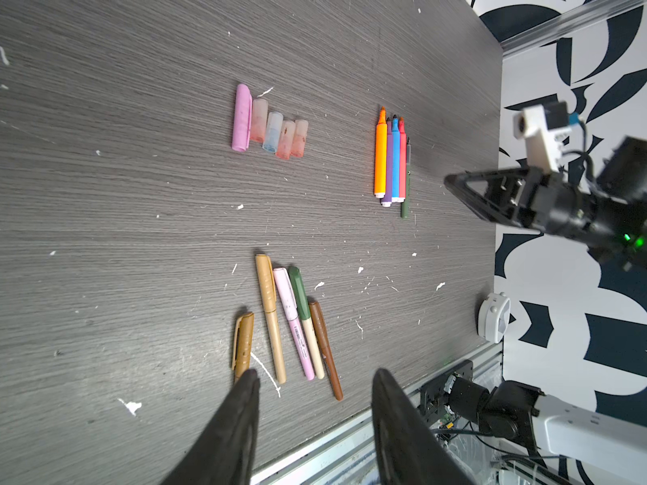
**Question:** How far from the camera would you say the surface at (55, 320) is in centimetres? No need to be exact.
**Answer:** About 19cm.

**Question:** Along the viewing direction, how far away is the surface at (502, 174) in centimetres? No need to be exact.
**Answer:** About 34cm.

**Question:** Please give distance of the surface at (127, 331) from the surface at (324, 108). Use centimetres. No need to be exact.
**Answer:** About 30cm.

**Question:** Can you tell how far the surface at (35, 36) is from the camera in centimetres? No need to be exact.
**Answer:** About 17cm.

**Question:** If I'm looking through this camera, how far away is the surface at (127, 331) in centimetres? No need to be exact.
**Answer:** About 21cm.

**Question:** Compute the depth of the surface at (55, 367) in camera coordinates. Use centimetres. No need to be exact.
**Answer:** About 19cm.

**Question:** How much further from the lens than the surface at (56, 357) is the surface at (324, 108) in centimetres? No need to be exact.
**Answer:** About 14cm.

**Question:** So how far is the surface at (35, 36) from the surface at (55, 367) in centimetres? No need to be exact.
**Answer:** About 21cm.

